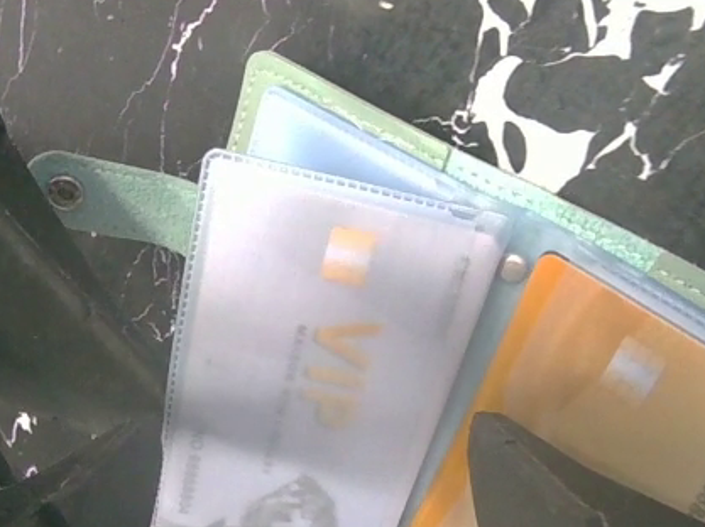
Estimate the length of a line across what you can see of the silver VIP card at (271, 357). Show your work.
True span ~ 5.7 cm
Edges: (175, 338), (447, 392)
Span in the image = sqrt((447 - 175)**2 + (392 - 338)**2) = 277 px
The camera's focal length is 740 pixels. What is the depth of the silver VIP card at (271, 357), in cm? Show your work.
Depth = focal length * true span / span in the image = 740 * 5.7 / 277 = 15.2 cm
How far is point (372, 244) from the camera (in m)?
0.139
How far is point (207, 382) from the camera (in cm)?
15.4
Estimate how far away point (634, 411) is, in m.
0.128
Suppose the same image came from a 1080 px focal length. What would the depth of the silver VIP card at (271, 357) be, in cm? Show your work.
Depth = focal length * true span / span in the image = 1080 * 5.7 / 277 = 22.2 cm
